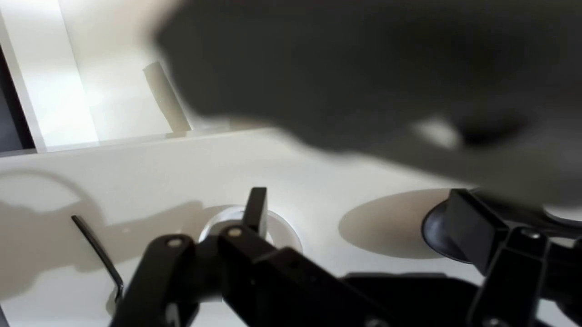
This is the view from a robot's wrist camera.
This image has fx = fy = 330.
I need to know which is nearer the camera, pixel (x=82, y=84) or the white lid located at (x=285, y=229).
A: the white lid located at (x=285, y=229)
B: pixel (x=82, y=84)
A
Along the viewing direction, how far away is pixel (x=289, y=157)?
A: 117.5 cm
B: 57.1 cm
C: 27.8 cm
C
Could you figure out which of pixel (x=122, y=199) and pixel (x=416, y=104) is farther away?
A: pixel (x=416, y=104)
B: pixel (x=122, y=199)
B
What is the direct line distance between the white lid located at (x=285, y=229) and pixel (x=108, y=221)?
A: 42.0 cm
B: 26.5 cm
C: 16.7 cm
C
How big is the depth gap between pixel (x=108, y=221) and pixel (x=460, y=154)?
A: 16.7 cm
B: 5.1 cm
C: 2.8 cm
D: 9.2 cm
B
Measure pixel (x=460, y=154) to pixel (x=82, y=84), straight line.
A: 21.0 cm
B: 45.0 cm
B
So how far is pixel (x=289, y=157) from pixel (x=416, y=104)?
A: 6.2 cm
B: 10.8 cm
B
